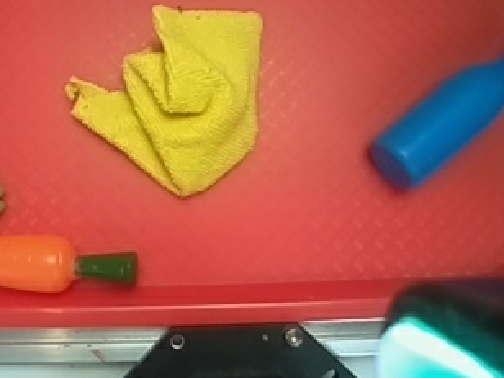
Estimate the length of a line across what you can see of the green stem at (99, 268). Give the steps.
Physical size ≈ 3.2 cm
Opposite edges: (76, 268), (136, 268)
Apparent size = 136 - 76 = 60 px
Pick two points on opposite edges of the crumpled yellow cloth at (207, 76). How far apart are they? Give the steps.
Physical size ≈ 9.9 cm
Opposite edges: (121, 151), (261, 30)
Apparent size = √((261 - 121)² + (151 - 30)²) = 185 px
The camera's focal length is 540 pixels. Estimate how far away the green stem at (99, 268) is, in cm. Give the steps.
Depth = focal length · physical size / apparent size = 540 · 3.2 / 60 = 28.8 cm
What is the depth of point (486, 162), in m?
0.295
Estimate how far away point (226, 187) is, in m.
0.293
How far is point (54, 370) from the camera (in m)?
0.291
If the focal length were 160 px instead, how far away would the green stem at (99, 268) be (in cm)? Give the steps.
Depth = focal length · physical size / apparent size = 160 · 3.2 / 60 = 8.5 cm
